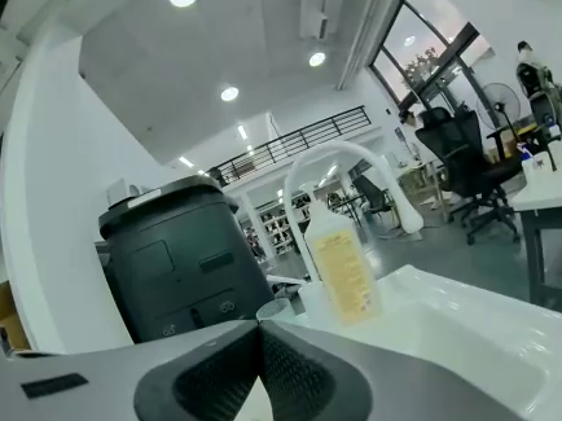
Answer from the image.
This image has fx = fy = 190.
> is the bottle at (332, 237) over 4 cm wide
yes
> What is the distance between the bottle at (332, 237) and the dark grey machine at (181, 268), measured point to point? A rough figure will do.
~52 cm
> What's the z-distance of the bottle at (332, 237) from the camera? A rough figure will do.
~35 cm
